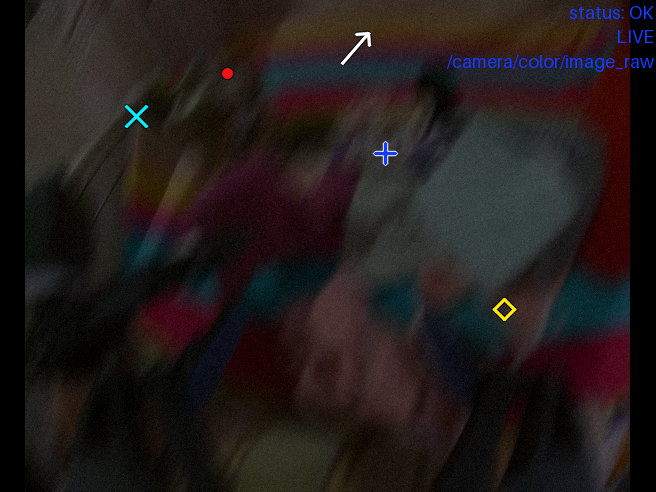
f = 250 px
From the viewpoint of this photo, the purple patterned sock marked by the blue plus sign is 196 mm away.
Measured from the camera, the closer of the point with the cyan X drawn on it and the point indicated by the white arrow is the point with the cyan X drawn on it.
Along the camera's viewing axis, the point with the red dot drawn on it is 209 mm out.
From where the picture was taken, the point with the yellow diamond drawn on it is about 132 mm away.
